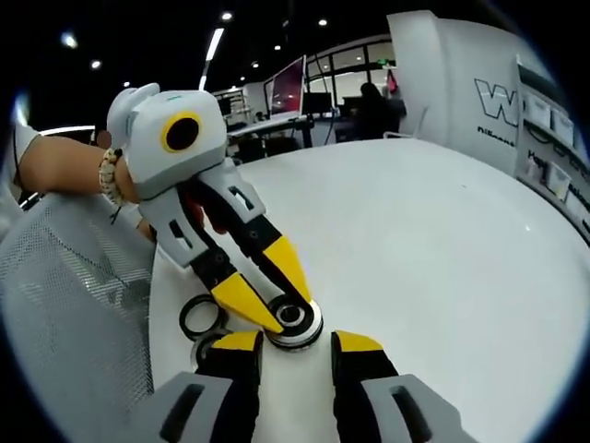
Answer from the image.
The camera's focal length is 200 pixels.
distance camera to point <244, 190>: 144 mm.
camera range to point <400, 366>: 96 mm.
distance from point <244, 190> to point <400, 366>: 173 mm.
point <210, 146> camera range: 114 mm.
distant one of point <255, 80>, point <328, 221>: Point <255, 80>.
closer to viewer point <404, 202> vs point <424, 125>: Point <404, 202>.
